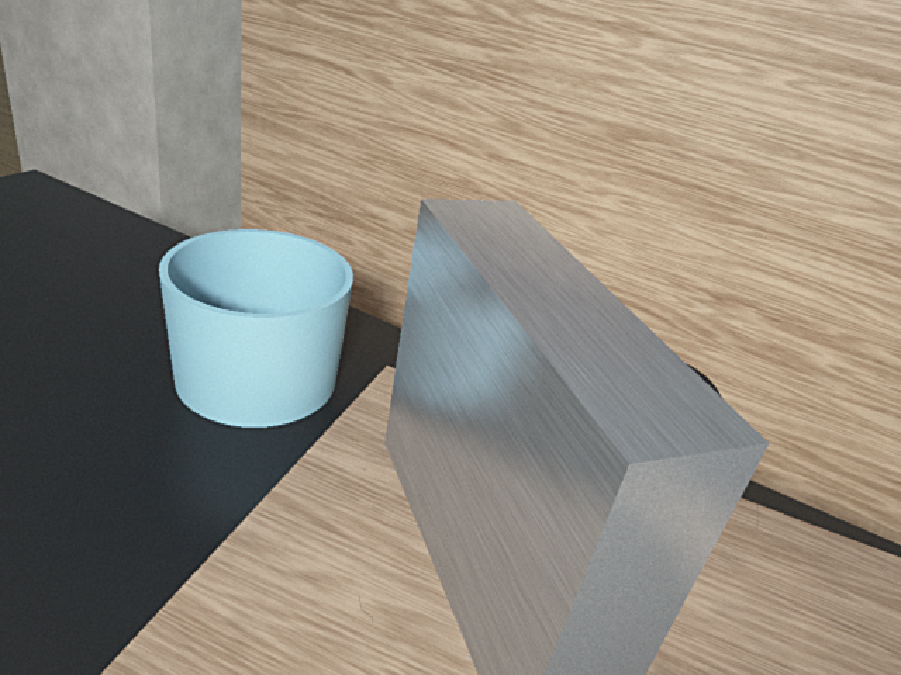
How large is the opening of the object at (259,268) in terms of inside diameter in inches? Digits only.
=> 4.6
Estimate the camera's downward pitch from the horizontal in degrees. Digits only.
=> 32
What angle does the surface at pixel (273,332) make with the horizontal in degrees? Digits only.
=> 87
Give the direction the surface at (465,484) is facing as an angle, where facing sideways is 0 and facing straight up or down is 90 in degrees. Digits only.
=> 0
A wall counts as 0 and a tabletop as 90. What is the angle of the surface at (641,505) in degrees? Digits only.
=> 0
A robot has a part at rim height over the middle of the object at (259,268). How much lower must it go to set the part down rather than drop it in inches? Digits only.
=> 3.3
